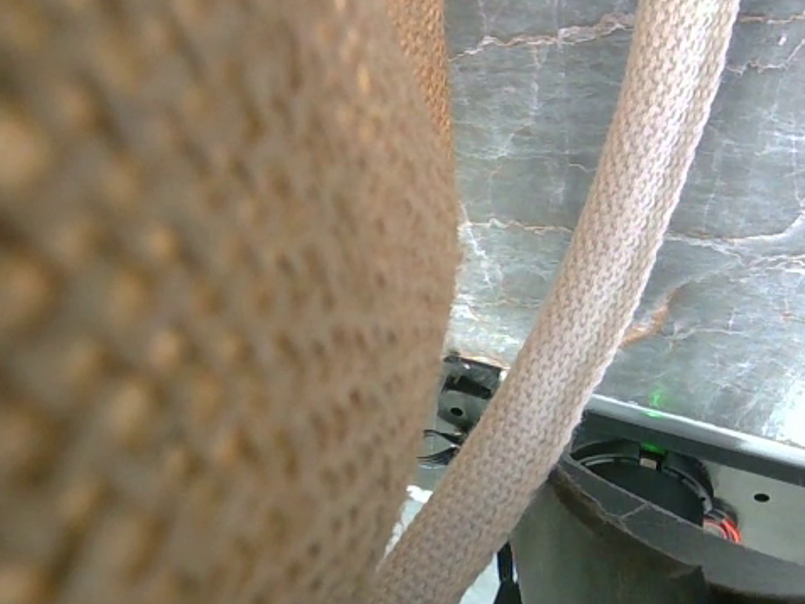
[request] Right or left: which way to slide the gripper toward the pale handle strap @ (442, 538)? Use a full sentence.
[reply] The lateral correction needed for the pale handle strap @ (442, 538) is to the right.
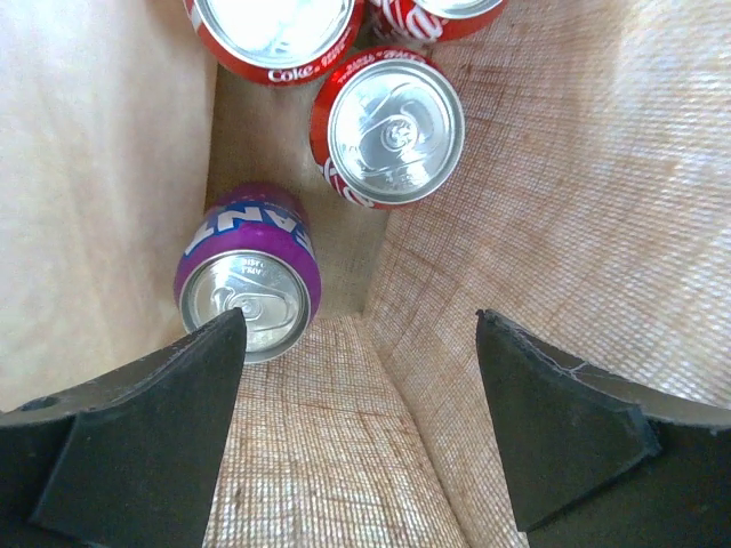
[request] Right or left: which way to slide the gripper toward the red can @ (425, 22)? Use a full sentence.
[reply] The lateral correction needed for the red can @ (425, 22) is to the right.
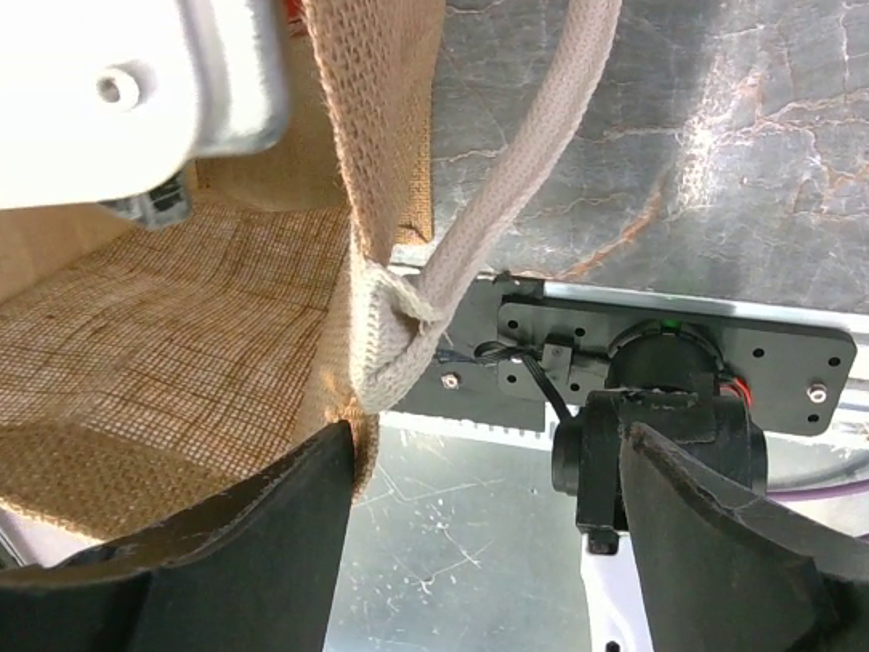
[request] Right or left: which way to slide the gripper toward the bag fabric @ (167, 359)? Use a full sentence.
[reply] The lateral correction needed for the bag fabric @ (167, 359) is to the left.
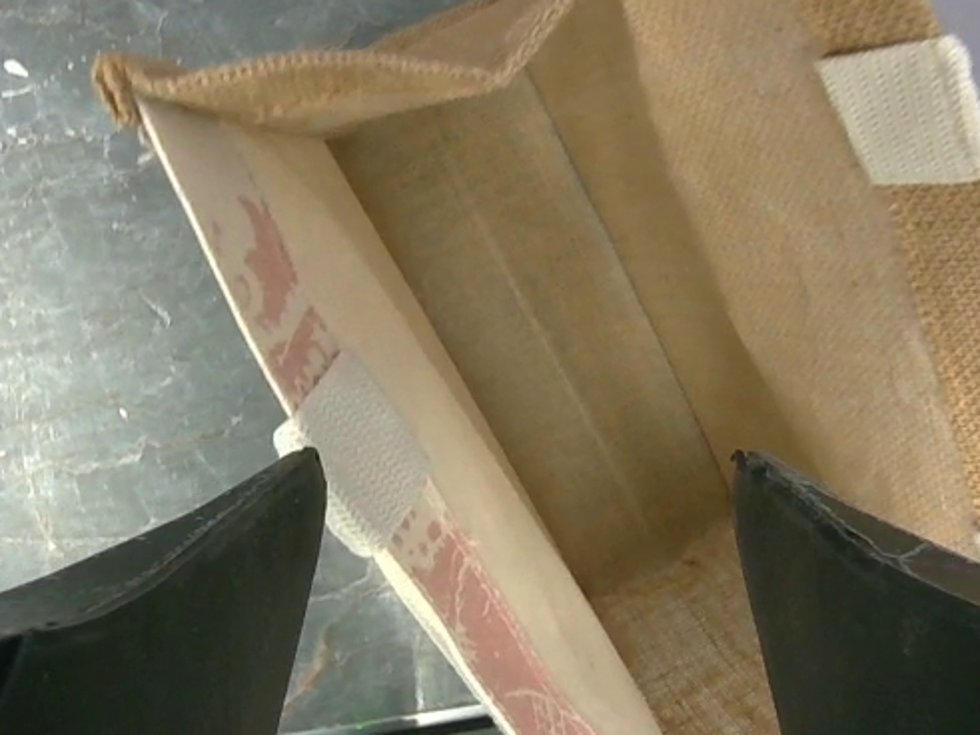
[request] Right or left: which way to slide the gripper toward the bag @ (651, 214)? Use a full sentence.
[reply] The lateral correction needed for the bag @ (651, 214) is to the right.
